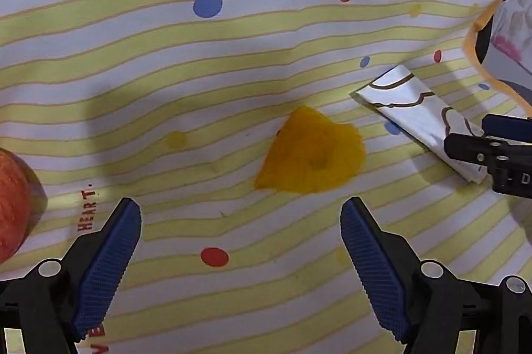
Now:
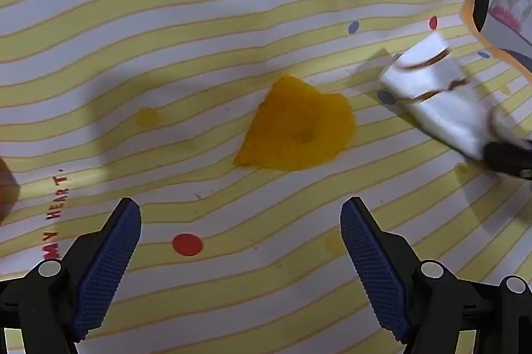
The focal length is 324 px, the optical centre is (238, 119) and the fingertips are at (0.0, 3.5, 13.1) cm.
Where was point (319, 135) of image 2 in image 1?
[332, 161]
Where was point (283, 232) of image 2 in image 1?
[300, 247]
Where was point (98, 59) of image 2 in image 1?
[136, 86]
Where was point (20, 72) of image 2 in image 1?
[61, 92]
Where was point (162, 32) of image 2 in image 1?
[197, 63]
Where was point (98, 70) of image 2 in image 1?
[135, 96]
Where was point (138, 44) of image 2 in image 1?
[174, 73]
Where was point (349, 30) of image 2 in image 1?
[361, 64]
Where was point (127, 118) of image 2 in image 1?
[158, 140]
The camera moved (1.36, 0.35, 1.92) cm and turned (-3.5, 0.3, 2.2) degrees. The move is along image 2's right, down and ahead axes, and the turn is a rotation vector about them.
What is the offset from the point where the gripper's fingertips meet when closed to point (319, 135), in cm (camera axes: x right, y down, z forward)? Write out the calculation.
Match in image 1: (332, 161)
Lens distortion: too large to triangulate
Depth by eye ≈ 18.7 cm
Right of the camera = (x − centre x) × depth ÷ focal length = (319 − 238) × 18.7 ÷ 324 = 4.7 cm
Down from the camera = (y − centre y) × depth ÷ focal length = (135 − 119) × 18.7 ÷ 324 = 0.9 cm
Offset = (right, down, depth) − fingertips = (4.7, 0.9, 18.7) − (0.0, 3.5, 13.1) = (4.7, -2.6, 5.6) cm
If I closed now, would that point be between the fingertips? no
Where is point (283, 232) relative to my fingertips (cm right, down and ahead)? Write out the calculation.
Match in image 1: (300, 247)
Lens distortion: too large to triangulate
Depth by eye ≈ 14.9 cm
Right of the camera ≈ 2.1 cm
Down from the camera ≈ 5.4 cm
Offset = (right, down, depth) − fingertips = (2.1, 5.4, 14.9) − (0.0, 3.5, 13.1) = (2.1, 1.9, 1.8) cm
If I closed now, would that point be between the fingertips? no
